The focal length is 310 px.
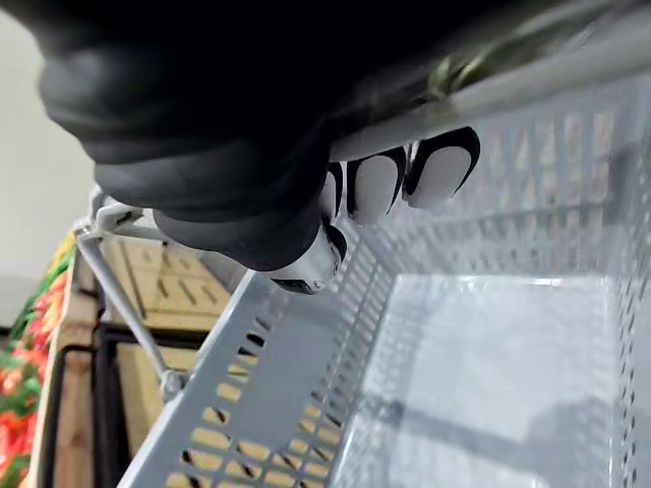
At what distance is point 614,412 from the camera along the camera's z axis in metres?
0.221

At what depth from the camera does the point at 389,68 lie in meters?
0.059

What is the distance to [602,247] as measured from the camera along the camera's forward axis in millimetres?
248

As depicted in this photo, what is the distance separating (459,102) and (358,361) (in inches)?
12.03

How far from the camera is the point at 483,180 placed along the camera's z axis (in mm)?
252

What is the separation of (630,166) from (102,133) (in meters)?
0.283

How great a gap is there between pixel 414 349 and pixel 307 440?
0.454 feet

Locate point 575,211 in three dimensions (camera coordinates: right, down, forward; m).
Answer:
(0.204, -0.035, 0.241)

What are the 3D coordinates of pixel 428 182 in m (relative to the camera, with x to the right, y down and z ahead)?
(0.038, -0.025, 0.104)

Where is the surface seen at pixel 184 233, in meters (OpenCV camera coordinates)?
(-0.031, -0.005, 0.072)

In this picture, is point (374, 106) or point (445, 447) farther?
point (445, 447)

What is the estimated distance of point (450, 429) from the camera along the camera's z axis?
27.5 cm

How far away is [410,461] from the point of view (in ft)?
0.913

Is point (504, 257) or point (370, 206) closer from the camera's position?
point (370, 206)

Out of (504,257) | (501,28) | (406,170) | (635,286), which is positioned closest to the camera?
(501,28)

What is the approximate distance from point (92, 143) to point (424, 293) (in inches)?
13.46

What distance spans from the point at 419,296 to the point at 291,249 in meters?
0.297

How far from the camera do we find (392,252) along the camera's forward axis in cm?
35.8

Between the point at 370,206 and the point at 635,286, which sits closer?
the point at 370,206

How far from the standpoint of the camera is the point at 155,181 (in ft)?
0.184

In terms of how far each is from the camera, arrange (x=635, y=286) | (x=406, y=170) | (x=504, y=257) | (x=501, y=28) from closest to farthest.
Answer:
(x=501, y=28)
(x=406, y=170)
(x=635, y=286)
(x=504, y=257)

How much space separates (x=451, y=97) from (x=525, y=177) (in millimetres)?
225

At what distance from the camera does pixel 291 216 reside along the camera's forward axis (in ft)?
0.230
